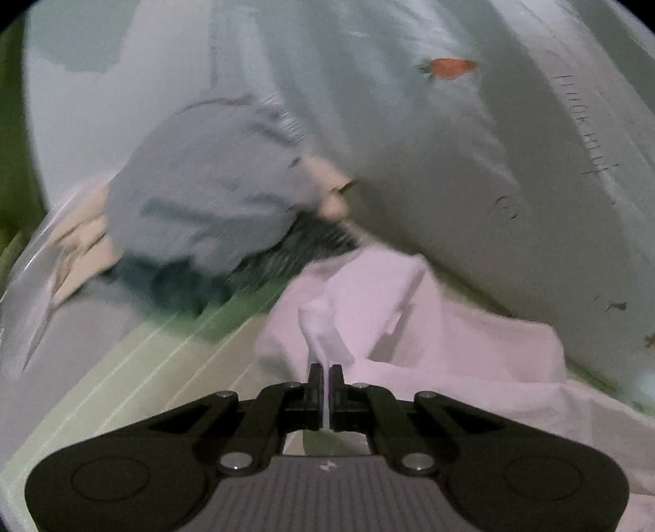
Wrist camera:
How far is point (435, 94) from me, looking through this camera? ~12.0 inches
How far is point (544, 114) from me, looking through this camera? ~9.2 inches
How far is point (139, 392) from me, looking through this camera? ~9.2 inches
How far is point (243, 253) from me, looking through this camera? ~11.3 inches
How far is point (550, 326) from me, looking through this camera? ~14.8 inches
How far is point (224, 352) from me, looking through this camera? ~11.4 inches
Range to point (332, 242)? ~16.3 inches
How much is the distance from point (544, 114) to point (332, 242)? ~12.4 inches
